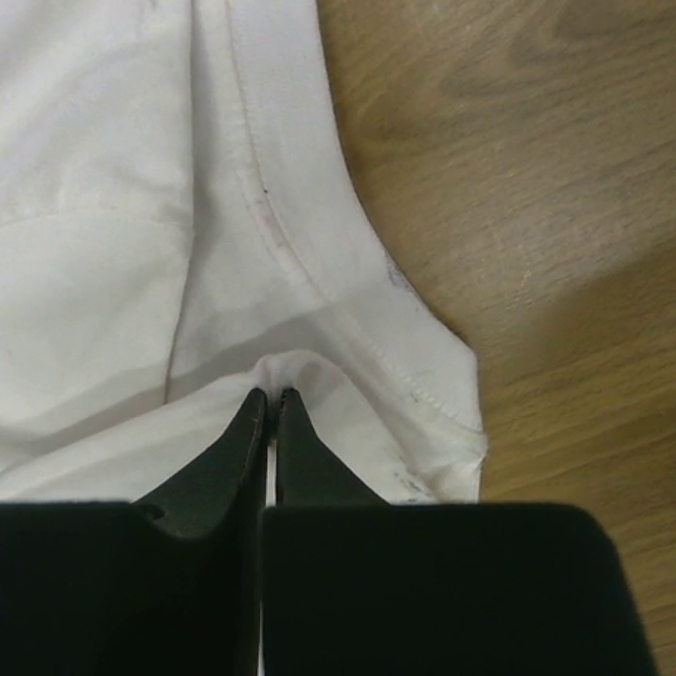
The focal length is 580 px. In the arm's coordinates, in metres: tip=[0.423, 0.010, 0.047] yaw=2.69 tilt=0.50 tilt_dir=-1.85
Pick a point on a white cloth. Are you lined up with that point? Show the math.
White cloth: pixel (99, 231)
Going straight down, the gripper lands at: (284, 364)
Error right in the picture ≈ -0.053 m
Error up in the picture ≈ 0.038 m
Picture right, in the arm's axes = (cos(yaw), sin(yaw)) = (cos(2.69), sin(2.69)) = (-0.900, 0.436)
Picture up, in the arm's axes = (-sin(yaw), cos(yaw)) = (-0.436, -0.900)
Move = error right · picture right + error up · picture up = -0.053 · (-0.900, 0.436) + 0.038 · (-0.436, -0.900) = (0.031, -0.057) m
New position = tip + move = (0.423, 0.010) + (0.031, -0.057) = (0.454, -0.047) m
Length of the move = √(0.031² + (-0.057)²) = 0.065 m
Lined up (within 0.02 m)? 0.065 ≥ 0.02, so no
